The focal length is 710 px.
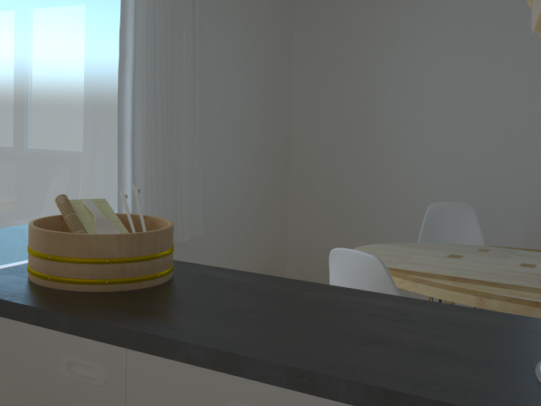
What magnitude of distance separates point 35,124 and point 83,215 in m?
1.61

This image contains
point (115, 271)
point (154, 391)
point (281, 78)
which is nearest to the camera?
point (154, 391)

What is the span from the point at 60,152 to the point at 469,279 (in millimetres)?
2033

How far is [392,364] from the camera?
129cm

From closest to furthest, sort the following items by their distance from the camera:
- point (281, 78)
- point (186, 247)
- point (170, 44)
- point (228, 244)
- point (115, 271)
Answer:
1. point (115, 271)
2. point (170, 44)
3. point (186, 247)
4. point (228, 244)
5. point (281, 78)

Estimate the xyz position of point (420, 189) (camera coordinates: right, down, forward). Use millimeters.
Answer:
(1064, -99, 5200)

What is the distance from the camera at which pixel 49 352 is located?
1.53 m

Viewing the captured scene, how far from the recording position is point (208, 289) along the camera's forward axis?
176 cm

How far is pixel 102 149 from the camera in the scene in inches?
151

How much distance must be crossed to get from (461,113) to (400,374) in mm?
4037

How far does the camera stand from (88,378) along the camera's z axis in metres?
1.49

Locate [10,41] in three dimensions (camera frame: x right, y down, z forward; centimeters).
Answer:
(-121, -75, 320)

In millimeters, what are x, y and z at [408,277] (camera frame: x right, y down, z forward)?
(575, 307, 3082)

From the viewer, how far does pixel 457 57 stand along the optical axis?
499 centimetres

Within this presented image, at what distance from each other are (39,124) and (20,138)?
5.5 inches

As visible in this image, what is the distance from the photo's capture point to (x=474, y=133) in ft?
16.4

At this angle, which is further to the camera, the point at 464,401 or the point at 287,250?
the point at 287,250

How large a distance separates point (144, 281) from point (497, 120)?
12.3 feet

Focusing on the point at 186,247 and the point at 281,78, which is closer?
the point at 186,247

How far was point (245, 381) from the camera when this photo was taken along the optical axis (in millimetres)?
1298

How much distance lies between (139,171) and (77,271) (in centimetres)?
222

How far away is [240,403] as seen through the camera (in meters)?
1.31

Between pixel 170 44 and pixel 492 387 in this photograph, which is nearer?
pixel 492 387
